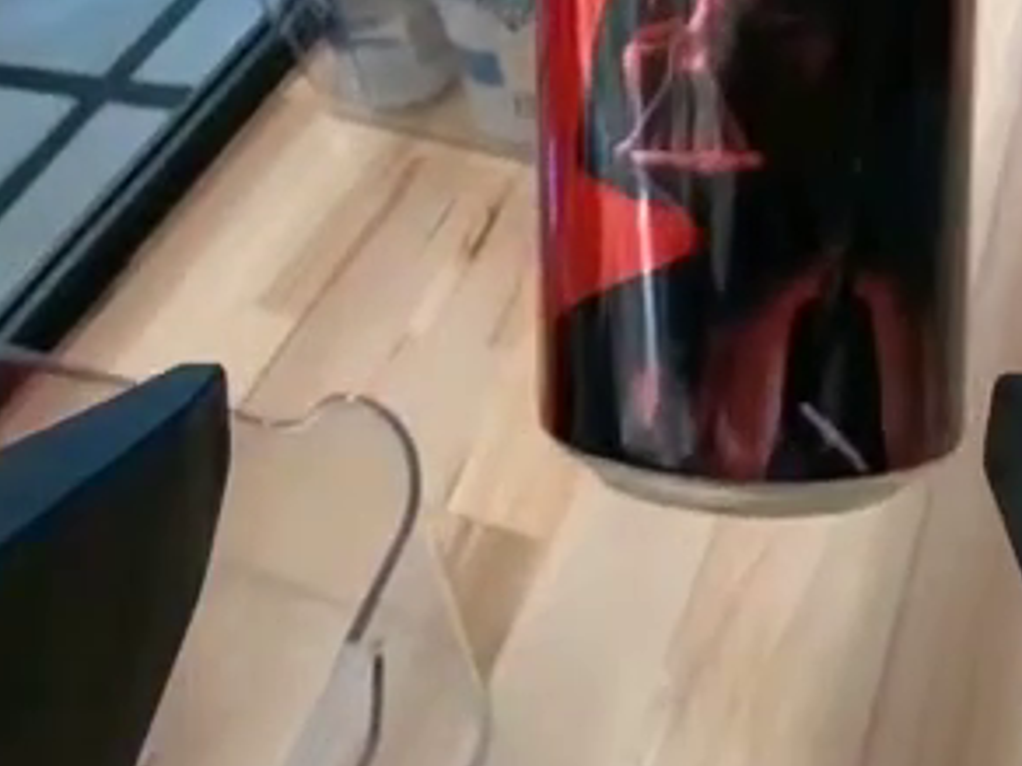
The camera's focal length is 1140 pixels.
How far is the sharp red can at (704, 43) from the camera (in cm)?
15.8
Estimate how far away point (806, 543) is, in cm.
31.8
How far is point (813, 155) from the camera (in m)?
0.147
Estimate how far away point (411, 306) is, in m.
0.419
